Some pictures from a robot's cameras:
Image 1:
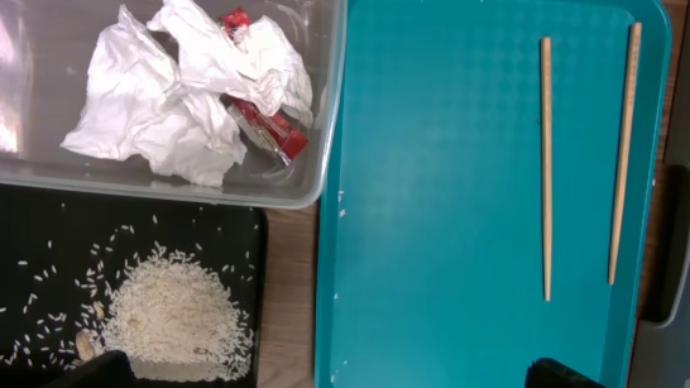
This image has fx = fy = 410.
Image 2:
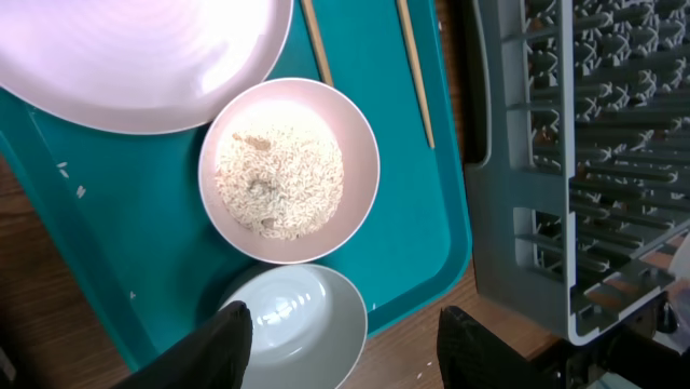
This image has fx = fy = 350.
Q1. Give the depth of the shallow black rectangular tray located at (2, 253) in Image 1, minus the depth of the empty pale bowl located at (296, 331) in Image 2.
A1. 59 millimetres

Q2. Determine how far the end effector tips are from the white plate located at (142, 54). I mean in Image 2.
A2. 212 millimetres

